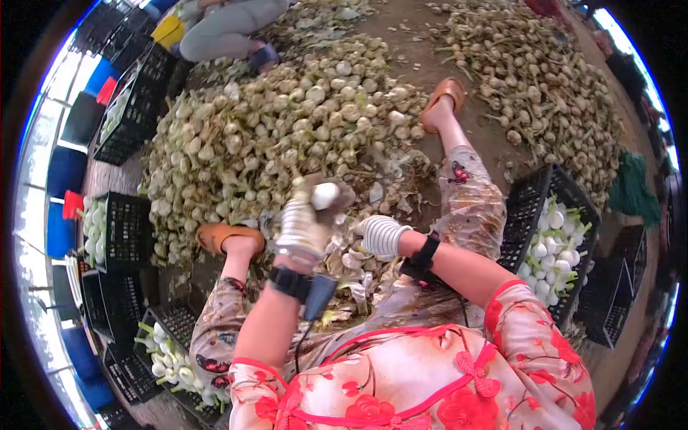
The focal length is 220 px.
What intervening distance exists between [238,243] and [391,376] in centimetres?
57.2

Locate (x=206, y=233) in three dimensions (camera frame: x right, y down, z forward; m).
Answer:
(-0.454, 0.018, 0.597)

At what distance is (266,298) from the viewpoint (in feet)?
0.917

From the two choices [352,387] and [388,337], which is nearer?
[352,387]

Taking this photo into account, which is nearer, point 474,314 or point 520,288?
point 520,288

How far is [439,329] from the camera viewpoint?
0.753 ft

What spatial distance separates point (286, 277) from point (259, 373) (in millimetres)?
143

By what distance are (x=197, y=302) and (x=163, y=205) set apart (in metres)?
0.401

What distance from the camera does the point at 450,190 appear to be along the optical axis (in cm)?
46.4

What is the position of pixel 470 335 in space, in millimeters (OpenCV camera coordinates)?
(139, 123, 203)

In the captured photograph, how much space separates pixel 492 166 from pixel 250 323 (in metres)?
0.836

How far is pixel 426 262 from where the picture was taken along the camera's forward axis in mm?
349

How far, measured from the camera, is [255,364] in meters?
0.247

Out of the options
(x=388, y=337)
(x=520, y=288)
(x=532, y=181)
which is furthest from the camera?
(x=532, y=181)

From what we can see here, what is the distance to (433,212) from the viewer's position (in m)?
0.640

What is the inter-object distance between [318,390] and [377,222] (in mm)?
288

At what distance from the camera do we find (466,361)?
167 millimetres

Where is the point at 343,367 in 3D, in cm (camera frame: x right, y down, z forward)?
(-0.7, 16.6, 22.4)

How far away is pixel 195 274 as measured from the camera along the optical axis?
2.240 feet

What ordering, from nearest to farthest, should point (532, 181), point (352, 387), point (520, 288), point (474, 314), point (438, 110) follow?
point (352, 387) < point (520, 288) < point (474, 314) < point (532, 181) < point (438, 110)

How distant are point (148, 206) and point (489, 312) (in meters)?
1.063

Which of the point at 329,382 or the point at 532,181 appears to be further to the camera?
the point at 532,181

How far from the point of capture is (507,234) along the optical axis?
53.0cm
